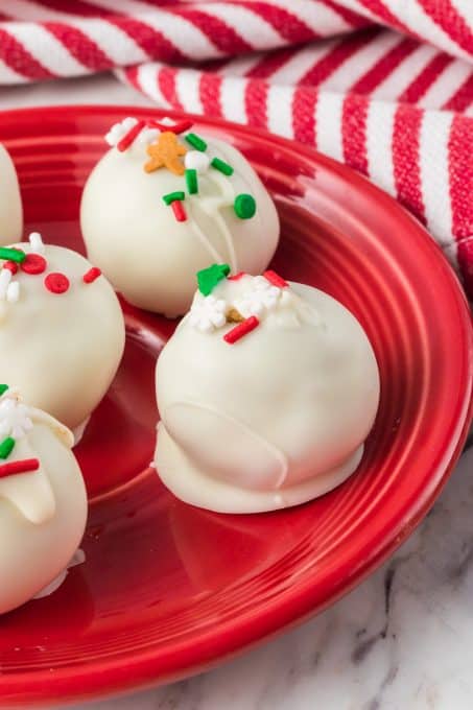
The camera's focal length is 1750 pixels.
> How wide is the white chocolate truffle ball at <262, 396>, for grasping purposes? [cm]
3.6 cm
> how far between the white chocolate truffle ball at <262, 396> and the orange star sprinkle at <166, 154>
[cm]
6.0 cm
